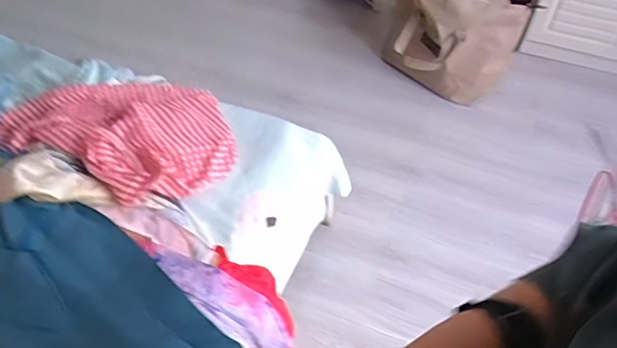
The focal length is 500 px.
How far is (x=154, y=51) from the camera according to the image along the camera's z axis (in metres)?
2.06

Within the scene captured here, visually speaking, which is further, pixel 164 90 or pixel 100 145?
pixel 164 90

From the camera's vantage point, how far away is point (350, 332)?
137.6 centimetres

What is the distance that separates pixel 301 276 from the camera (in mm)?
1459

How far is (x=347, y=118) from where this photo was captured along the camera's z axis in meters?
1.76

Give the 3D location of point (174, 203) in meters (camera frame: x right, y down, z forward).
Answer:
(-0.294, 0.064, 1.122)

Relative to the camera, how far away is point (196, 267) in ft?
3.31

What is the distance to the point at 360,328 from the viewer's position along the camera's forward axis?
4.516 feet

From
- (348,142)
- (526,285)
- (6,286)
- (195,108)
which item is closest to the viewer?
(526,285)

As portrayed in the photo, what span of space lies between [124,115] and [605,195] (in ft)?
4.71

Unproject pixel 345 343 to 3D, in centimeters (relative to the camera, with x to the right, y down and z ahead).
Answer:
(10.0, 45.8, 135.9)

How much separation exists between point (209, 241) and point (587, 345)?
903 millimetres

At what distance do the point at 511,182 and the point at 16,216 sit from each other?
1.39 metres

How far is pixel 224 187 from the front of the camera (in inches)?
45.52

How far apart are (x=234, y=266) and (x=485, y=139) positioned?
1.07 meters

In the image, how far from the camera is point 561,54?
1.87 m

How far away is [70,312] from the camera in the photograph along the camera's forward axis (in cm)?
95.3

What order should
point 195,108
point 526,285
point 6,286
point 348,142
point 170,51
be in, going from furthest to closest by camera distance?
point 170,51 > point 348,142 > point 195,108 > point 6,286 > point 526,285

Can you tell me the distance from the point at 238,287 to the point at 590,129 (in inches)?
57.19

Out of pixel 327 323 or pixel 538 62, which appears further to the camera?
pixel 538 62

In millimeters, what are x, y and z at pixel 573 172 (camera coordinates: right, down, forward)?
(894, -3, 1648)

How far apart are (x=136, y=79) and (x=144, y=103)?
17.7cm

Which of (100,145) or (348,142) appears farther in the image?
(348,142)
